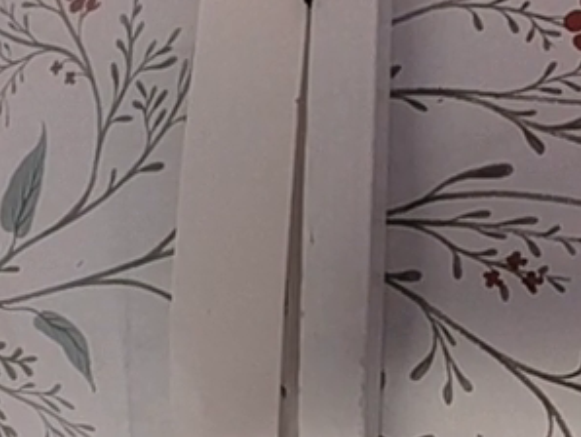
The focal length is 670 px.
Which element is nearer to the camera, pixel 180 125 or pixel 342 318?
pixel 342 318

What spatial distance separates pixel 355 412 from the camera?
0.142m

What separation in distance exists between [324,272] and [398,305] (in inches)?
0.73

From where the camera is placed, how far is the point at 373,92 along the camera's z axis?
143mm

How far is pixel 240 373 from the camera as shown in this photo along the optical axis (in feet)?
0.519

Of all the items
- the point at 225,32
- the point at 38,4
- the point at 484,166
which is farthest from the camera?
the point at 38,4

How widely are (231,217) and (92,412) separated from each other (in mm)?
70

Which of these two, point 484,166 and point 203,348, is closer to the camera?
point 484,166

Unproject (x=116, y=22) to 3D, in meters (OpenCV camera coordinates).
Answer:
(-0.049, -0.054, 0.175)

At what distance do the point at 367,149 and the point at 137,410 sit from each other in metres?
0.092

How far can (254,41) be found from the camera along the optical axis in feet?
0.519

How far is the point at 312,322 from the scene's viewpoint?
14.7cm

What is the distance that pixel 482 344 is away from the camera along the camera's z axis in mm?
141

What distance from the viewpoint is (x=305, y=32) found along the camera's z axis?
15.3 centimetres

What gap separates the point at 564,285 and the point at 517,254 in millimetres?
12

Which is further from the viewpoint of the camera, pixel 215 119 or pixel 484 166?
pixel 215 119

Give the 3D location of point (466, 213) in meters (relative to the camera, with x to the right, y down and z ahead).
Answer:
(0.039, -0.001, 0.142)

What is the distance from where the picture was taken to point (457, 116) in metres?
0.144

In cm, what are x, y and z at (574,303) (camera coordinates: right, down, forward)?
(6.1, 1.8, 13.4)

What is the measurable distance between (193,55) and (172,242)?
48 mm

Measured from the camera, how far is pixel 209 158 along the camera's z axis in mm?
163

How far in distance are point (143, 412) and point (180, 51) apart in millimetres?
95

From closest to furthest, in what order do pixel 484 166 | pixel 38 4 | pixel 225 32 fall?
pixel 484 166 < pixel 225 32 < pixel 38 4
